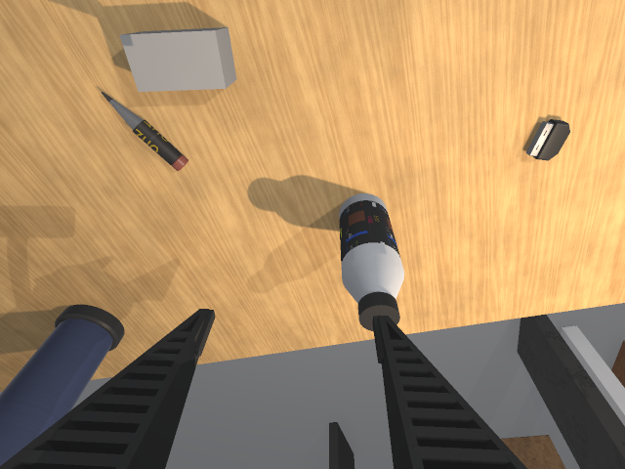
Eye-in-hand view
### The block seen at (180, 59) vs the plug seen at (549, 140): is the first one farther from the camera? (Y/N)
N

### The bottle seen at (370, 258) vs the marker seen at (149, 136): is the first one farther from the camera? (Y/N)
N

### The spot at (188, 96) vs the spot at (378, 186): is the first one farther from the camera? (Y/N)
N

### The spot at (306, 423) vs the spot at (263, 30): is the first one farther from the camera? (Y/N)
Y

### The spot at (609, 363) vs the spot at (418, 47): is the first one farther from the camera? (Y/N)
Y

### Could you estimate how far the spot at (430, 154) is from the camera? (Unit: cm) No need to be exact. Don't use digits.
thirty-one centimetres

